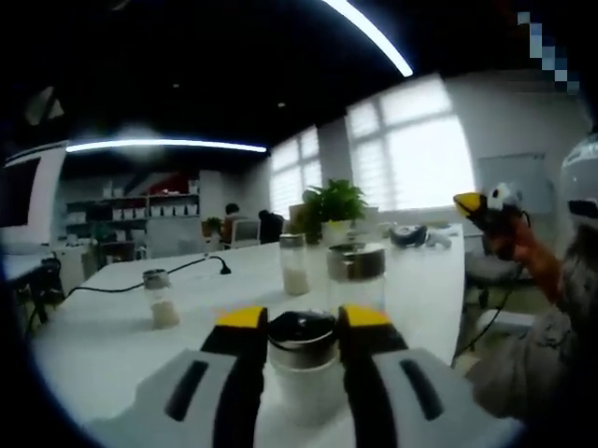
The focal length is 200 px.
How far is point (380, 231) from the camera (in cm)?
112.6
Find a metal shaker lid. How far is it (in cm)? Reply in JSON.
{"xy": [353, 261], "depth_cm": 15.1}
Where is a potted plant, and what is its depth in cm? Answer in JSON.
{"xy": [333, 205], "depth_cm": 105.0}
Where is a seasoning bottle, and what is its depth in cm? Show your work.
Pixel: (293, 263)
Endpoints: (281, 265), (306, 263)
Apparent size = √((306 − 281)² + (265 − 263)²) = 25 px
True size ≈ 4.9 cm
Depth = focal length × true size / apparent size = 200 × 4.9 / 25 = 39.2 cm
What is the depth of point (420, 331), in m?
0.185
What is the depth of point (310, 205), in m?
1.115
